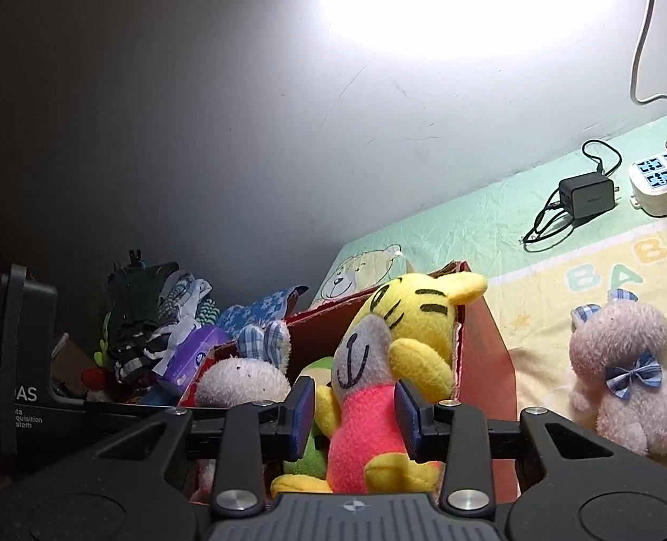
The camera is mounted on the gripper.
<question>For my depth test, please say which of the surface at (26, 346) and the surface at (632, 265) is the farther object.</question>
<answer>The surface at (632, 265).</answer>
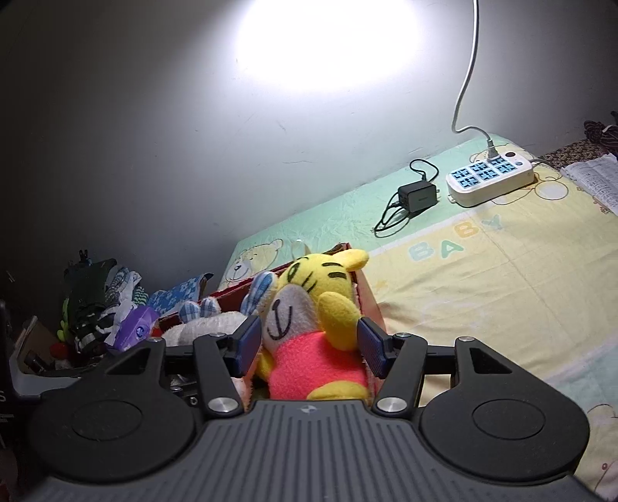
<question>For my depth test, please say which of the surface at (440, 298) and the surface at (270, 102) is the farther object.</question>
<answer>The surface at (270, 102).</answer>
